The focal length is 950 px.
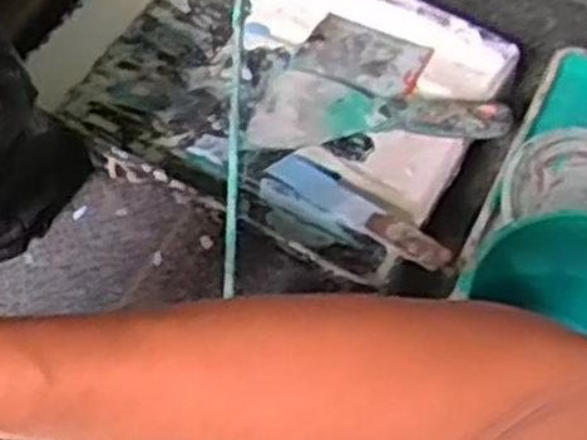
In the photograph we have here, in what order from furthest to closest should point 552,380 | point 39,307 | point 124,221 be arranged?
point 124,221 → point 39,307 → point 552,380

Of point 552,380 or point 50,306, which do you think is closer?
point 552,380

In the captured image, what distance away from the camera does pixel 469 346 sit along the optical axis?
1.026 ft

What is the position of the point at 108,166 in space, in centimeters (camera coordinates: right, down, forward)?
(-15.3, -4.4, 76.7)

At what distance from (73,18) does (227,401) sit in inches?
22.45

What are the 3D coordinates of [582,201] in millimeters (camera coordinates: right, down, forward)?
(226, -13, 836)

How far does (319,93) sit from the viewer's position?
32.60 inches

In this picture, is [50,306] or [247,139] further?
[247,139]

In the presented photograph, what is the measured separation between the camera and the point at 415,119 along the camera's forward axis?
787 mm

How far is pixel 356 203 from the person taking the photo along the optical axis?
746 millimetres

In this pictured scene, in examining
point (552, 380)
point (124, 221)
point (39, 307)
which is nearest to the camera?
point (552, 380)

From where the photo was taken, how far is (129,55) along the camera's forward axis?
86.5cm

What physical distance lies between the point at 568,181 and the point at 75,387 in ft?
1.987

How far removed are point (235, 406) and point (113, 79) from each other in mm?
583

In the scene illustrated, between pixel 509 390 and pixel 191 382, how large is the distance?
98mm

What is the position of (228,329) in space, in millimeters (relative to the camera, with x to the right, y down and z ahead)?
(-22, 35, 306)

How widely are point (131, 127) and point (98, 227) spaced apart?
10.1 centimetres

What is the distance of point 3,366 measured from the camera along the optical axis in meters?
0.286

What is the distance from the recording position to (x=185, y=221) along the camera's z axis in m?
0.781

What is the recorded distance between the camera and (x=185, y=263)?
0.758 m

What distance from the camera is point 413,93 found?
34.33 inches

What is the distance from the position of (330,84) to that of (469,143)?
0.124 metres

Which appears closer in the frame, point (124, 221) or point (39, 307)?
point (39, 307)
